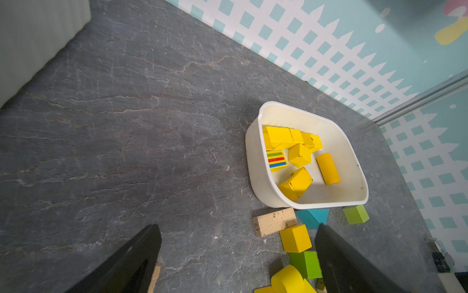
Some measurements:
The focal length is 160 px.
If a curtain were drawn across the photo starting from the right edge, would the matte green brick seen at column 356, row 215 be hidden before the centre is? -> yes
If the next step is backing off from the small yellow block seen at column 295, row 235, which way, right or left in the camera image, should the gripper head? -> left
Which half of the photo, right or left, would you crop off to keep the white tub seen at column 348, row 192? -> left
